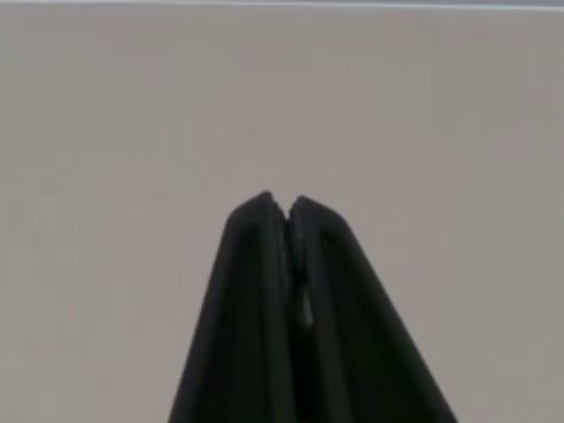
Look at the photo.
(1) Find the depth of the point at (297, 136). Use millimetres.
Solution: 490mm
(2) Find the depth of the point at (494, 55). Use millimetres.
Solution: 573mm
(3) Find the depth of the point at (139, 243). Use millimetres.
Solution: 412mm
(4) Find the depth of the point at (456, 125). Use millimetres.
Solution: 504mm
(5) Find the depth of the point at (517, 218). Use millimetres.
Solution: 440mm
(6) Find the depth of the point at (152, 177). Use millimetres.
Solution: 454mm
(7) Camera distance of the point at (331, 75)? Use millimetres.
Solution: 544mm
